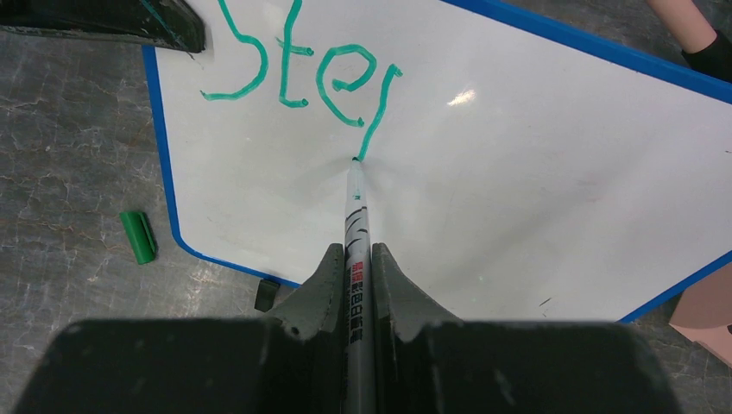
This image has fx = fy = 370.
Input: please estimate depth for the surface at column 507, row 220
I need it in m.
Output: Its depth is about 0.200 meters.
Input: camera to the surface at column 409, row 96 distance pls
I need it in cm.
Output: Somewhere near 16.3 centimeters.
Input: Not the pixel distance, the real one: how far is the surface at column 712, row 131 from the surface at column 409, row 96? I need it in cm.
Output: Roughly 12.5 centimeters in a straight line.
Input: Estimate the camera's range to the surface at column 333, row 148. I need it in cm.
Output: 18.9 centimeters from the camera.
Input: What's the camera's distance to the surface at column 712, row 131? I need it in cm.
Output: 15.2 centimeters or so.
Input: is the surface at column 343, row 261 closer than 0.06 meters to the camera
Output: no
